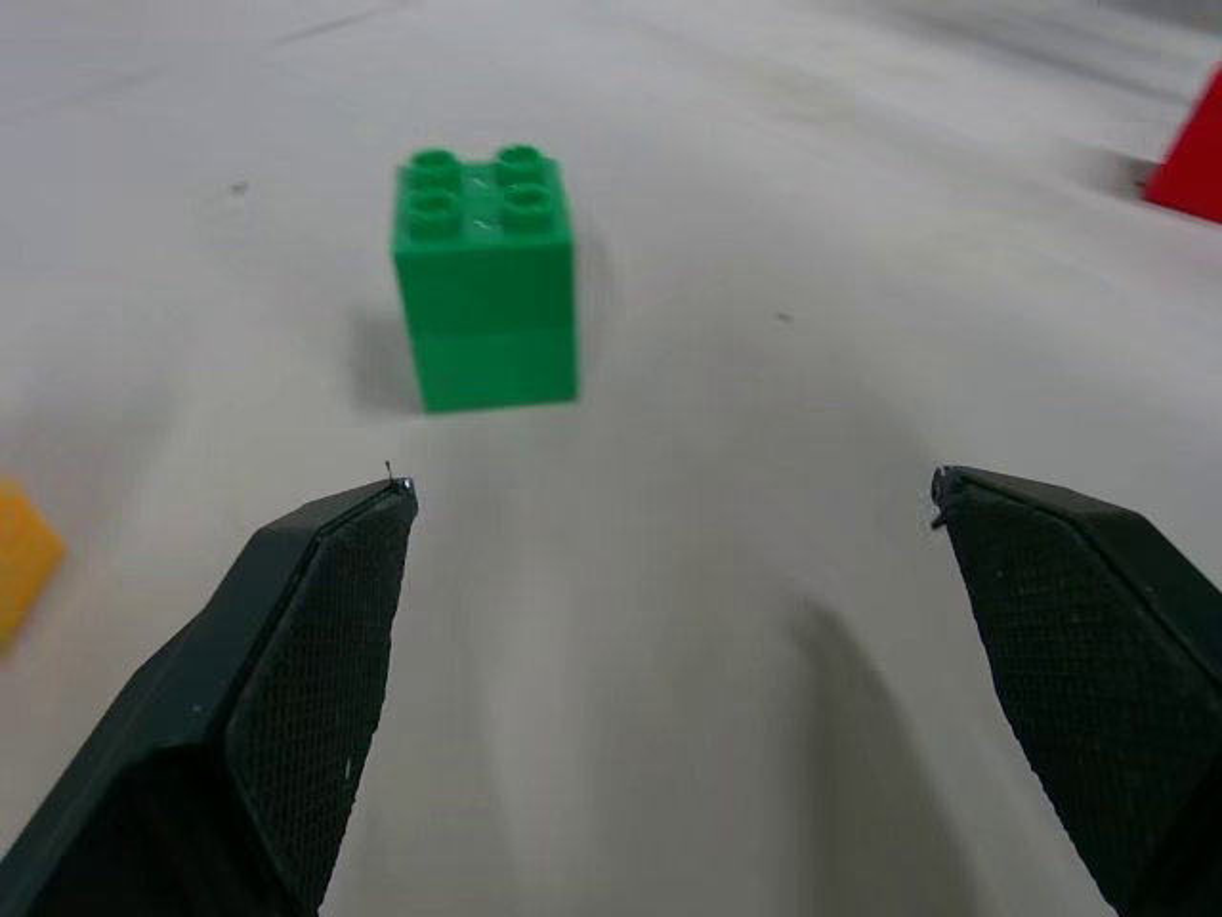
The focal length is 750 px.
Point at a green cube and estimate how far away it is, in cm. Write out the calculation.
Location: (484, 274)
Edges: (476, 162), (497, 408)
Size in pixels = √((497 - 476)² + (408 - 162)²) = 247 px
Actual size ≈ 4.6 cm
Distance from the camera = focal length · actual size / size in pixels = 750 · 4.6 / 247 = 14.0 cm
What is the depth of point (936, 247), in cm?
19.4
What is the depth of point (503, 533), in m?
0.128
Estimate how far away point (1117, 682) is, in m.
0.066
